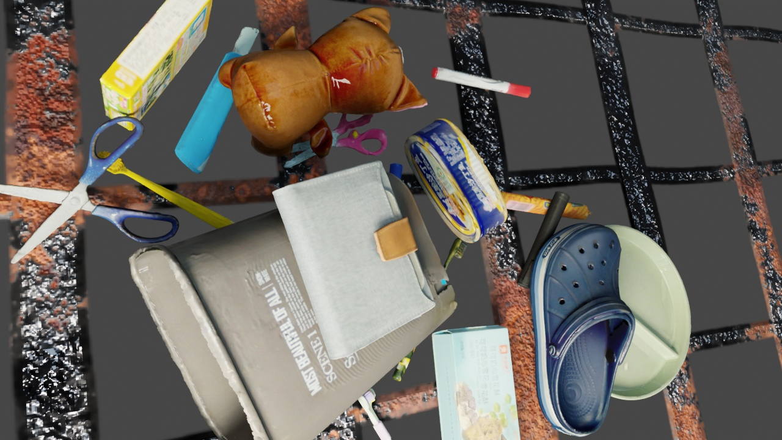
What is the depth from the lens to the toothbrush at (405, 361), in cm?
65.3
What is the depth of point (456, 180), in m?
0.639
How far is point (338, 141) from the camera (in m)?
0.638
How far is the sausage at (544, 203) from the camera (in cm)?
73.6
